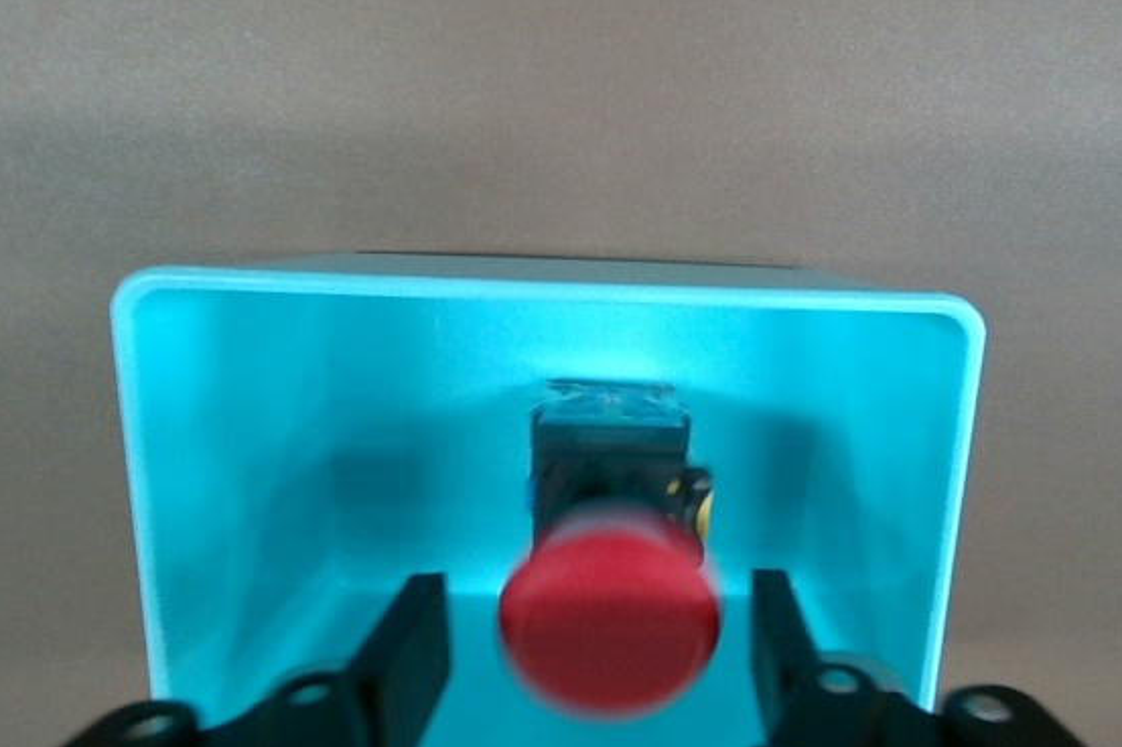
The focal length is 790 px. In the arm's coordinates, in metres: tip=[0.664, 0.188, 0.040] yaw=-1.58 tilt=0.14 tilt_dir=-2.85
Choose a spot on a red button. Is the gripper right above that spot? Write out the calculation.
Red button: at (609, 616)
Going straight down, the gripper lands at: (600, 608)
Offset right in the image: about 0.003 m
Offset up in the image: about 0.021 m
Image right, in the arm's axes = (cos(yaw), sin(yaw)) = (cos(-1.58), sin(-1.58)) = (-0.009, -1.000)
Image up, in the arm's axes = (-sin(yaw), cos(yaw)) = (1.000, -0.009)
Move = offset right * image right + offset up * image up = 0.003 * (-0.009, -1.000) + 0.021 * (1.000, -0.009) = (0.021, -0.003) m
New position = tip + move = (0.664, 0.188) + (0.021, -0.003) = (0.685, 0.185) m
Distance to move = sqrt(0.021^2 + (-0.003)^2) = 0.021 m
Lined up (within 0.02 m)? 0.021 >= 0.02, so no
